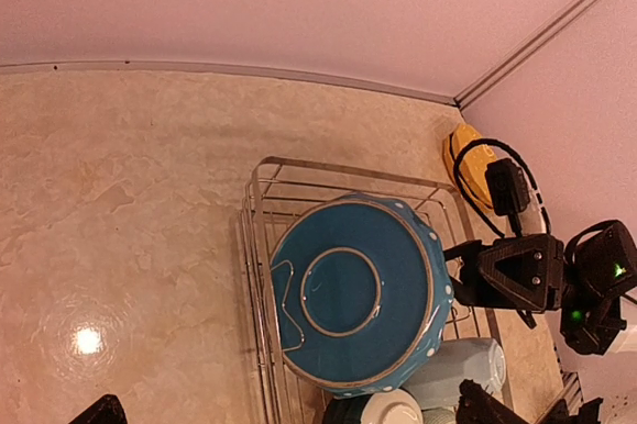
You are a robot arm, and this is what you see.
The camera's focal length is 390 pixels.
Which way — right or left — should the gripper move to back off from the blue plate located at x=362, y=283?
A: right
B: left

B

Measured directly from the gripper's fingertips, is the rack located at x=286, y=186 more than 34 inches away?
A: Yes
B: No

B

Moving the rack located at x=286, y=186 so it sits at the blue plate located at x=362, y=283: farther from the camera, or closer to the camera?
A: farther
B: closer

B

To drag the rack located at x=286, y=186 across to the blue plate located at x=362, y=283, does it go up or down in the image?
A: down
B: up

A

